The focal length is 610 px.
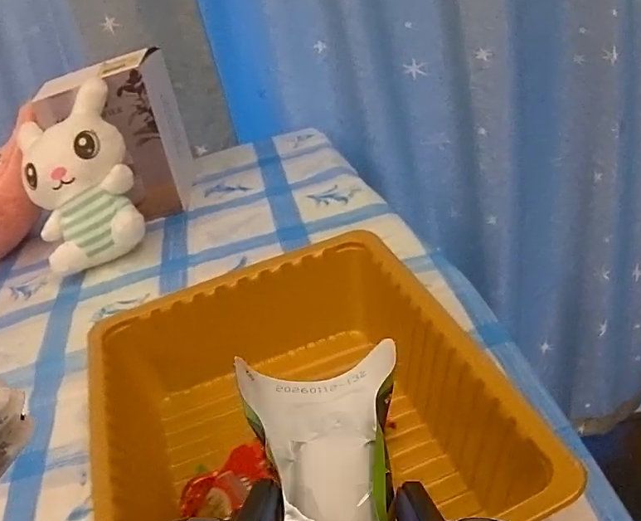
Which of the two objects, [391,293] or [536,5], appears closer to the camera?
[391,293]

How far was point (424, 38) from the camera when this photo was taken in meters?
0.799

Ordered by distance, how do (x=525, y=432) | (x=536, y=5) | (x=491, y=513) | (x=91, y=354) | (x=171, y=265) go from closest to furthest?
(x=525, y=432) < (x=491, y=513) < (x=91, y=354) < (x=171, y=265) < (x=536, y=5)

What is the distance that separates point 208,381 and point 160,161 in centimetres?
32.2

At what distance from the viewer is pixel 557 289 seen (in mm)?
1001

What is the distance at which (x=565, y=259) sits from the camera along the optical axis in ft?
3.198

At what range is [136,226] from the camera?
606mm

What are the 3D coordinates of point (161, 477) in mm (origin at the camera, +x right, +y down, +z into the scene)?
(-96, 127, 348)

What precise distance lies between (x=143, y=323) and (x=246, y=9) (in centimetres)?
56.8

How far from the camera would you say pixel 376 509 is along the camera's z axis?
0.408 ft

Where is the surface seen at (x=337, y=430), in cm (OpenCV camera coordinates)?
(0.4, 4.0, 14.4)

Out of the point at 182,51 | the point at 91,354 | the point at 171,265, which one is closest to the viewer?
the point at 91,354

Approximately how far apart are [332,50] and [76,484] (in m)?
0.656

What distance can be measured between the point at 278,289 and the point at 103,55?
0.535 m

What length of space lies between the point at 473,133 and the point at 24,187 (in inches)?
23.03

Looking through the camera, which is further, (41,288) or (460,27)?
(460,27)

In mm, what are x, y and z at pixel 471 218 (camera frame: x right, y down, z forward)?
(225, -66, 916)

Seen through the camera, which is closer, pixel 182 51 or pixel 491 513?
pixel 491 513

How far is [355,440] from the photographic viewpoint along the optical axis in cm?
14.2

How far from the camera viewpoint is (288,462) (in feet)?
0.451

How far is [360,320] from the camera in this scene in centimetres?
45.1

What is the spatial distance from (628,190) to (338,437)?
925 millimetres

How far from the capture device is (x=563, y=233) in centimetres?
94.9
